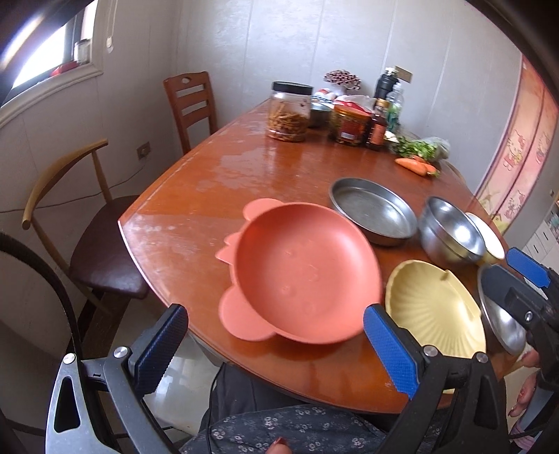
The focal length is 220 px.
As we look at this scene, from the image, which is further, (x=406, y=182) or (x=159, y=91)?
(x=159, y=91)

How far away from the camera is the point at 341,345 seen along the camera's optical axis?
6.35 inches

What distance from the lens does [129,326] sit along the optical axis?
0.78m

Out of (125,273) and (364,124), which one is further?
(125,273)

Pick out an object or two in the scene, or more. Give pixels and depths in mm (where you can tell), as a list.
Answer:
- clear jar (288, 112)
- red-labelled jar (349, 126): 462 mm
- wooden table (217, 182): 304 mm
- orange plate (304, 276): 202 mm

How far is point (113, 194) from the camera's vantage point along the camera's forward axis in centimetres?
83.9

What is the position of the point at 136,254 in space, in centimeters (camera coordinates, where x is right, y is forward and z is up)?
(-15.4, 19.9, -1.1)

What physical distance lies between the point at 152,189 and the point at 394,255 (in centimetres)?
35.5

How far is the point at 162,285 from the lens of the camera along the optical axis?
0.589 feet

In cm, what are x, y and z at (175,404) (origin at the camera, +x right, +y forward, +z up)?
(-40.2, 60.0, -63.7)

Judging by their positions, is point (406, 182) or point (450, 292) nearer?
point (450, 292)

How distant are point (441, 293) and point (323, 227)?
0.17m

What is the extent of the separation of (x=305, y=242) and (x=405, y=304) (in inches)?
5.04

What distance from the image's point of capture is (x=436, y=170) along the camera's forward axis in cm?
45.2

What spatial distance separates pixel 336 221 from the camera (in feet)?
0.77

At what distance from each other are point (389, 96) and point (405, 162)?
0.34m

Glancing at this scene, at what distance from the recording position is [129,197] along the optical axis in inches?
28.89

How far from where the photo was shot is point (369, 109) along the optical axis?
66.0 centimetres
